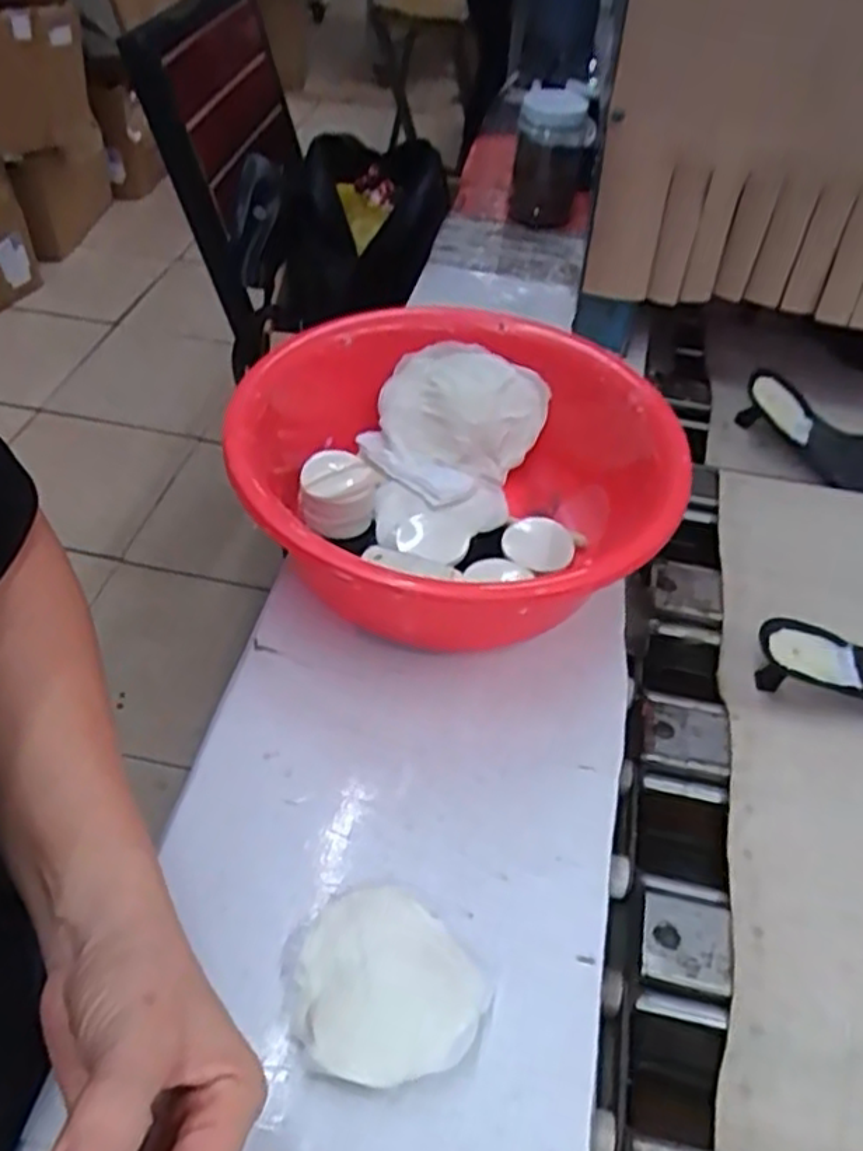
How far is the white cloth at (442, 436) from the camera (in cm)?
62.0
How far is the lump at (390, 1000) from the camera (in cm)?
38.4
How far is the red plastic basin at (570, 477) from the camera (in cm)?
55.9
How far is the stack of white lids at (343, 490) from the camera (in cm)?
57.4
